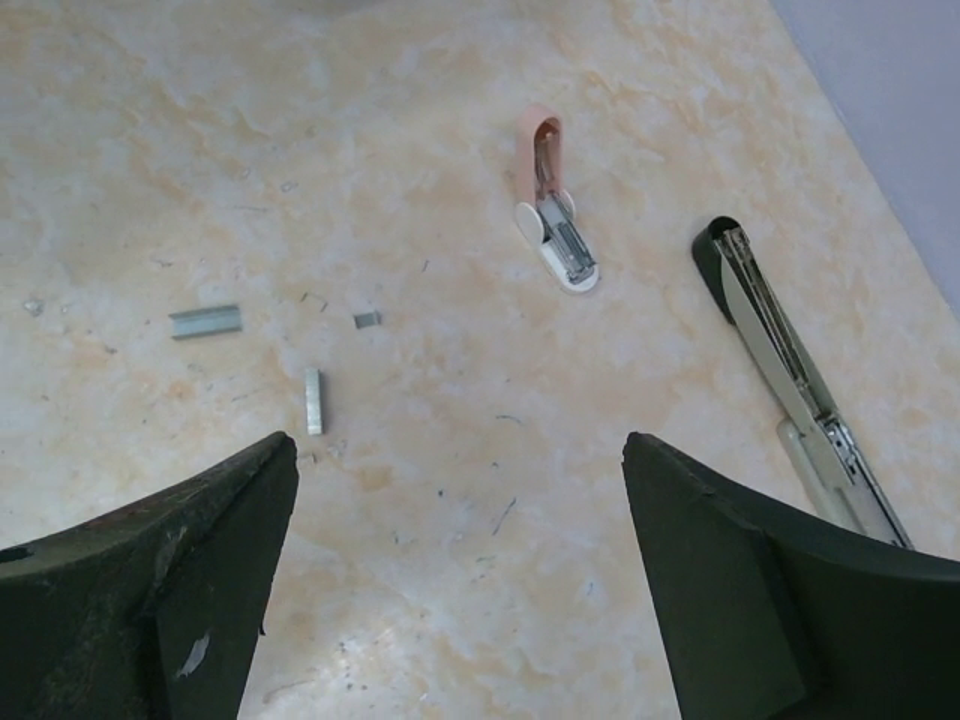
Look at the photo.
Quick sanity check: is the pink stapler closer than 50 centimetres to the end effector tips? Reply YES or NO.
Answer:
YES
